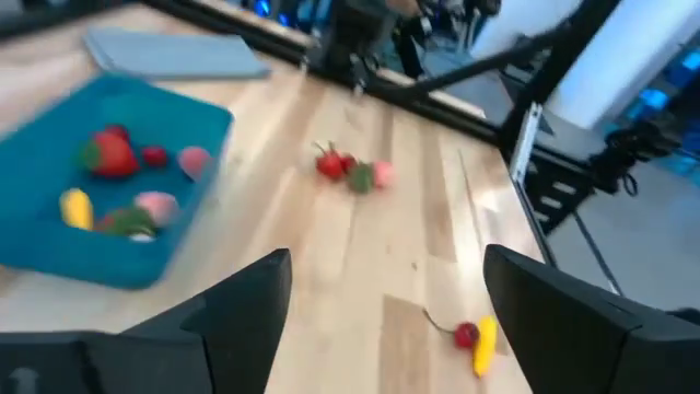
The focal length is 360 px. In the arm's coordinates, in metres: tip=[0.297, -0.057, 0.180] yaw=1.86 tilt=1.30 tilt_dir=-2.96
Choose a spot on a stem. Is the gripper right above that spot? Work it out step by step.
Stem: pixel (441, 328)
Where the gripper would land: below the picture
Gap right in the picture ≈ 0.149 m
Gap up in the picture ≈ 0.121 m
Picture right, in the arm's axes = (cos(yaw), sin(yaw)) = (cos(1.86), sin(1.86)) = (-0.285, 0.958)
Picture up, in the arm's axes = (-sin(yaw), cos(yaw)) = (-0.958, -0.285)
Move = gap right · picture right + gap up · picture up = 0.149 · (-0.285, 0.958) + 0.121 · (-0.958, -0.285) = (-0.158, 0.108) m
Goal = tip + move = (0.297, -0.057) + (-0.158, 0.108) = (0.139, 0.051) m
Length of the move = √((-0.158)² + 0.108²) = 0.191 m
Lined up (within 0.02 m)? 0.191 ≥ 0.02, so no
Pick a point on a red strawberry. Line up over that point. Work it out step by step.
Red strawberry: pixel (111, 160)
Where the gripper would land: below the picture
Gap right in the picture ≈ -0.180 m
Gap up in the picture ≈ 0.191 m
Picture right, in the arm's axes = (cos(yaw), sin(yaw)) = (cos(1.86), sin(1.86)) = (-0.285, 0.958)
Picture up, in the arm's axes = (-sin(yaw), cos(yaw)) = (-0.958, -0.285)
Move = gap right · picture right + gap up · picture up = -0.180 · (-0.285, 0.958) + 0.191 · (-0.958, -0.285) = (-0.132, -0.227) m
Goal = tip + move = (0.297, -0.057) + (-0.132, -0.227) = (0.165, -0.284) m
Length of the move = √((-0.132)² + (-0.227)²) = 0.263 m
Lined up before moving (within 0.02 m)? 0.263 ≥ 0.02, so no
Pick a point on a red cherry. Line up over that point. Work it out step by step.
Red cherry: pixel (465, 334)
Where the gripper would land: below the picture
Gap right in the picture ≈ 0.163 m
Gap up in the picture ≈ 0.109 m
Picture right, in the arm's axes = (cos(yaw), sin(yaw)) = (cos(1.86), sin(1.86)) = (-0.285, 0.958)
Picture up, in the arm's axes = (-sin(yaw), cos(yaw)) = (-0.958, -0.285)
Move = gap right · picture right + gap up · picture up = 0.163 · (-0.285, 0.958) + 0.109 · (-0.958, -0.285) = (-0.151, 0.125) m
Goal = tip + move = (0.297, -0.057) + (-0.151, 0.125) = (0.146, 0.068) m
Length of the move = √((-0.151)² + 0.125²) = 0.196 m
Lined up before moving (within 0.02 m)? 0.196 ≥ 0.02, so no
